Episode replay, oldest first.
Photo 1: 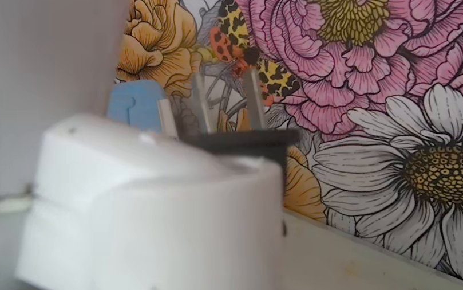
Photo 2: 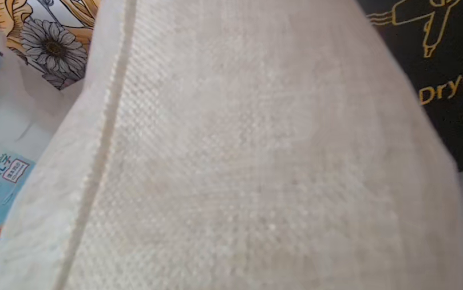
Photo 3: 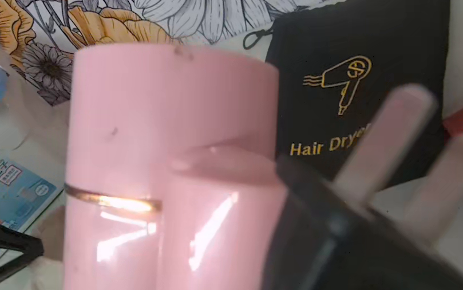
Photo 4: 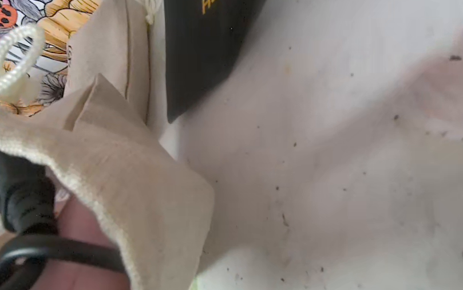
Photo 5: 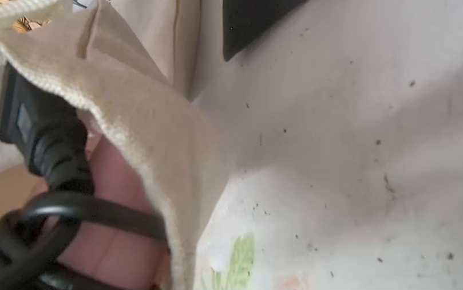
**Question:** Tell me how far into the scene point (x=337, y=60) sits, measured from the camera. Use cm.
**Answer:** 17.4

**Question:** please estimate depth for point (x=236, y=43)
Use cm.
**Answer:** 25.4

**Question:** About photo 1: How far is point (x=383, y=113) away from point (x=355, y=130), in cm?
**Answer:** 4.4

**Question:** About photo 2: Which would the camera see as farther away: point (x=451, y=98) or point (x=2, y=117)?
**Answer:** point (x=2, y=117)

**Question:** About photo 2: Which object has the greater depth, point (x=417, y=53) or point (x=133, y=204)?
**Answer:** point (x=417, y=53)

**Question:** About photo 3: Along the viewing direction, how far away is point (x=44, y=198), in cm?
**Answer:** 57.0

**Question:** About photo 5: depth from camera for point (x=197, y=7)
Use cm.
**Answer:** 34.6

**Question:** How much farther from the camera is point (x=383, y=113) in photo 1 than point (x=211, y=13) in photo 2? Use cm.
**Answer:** 39.8

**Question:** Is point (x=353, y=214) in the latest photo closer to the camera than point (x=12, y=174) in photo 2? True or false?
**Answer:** true

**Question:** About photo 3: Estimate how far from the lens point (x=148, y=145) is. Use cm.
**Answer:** 8.8

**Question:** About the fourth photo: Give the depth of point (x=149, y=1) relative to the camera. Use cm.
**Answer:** 42.3

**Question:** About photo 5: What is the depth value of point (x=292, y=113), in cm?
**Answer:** 20.5

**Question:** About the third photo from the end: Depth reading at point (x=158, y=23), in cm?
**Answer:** 61.4

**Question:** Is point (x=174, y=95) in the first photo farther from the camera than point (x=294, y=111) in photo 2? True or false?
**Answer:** true

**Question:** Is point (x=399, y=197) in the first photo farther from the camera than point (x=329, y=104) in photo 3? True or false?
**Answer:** true

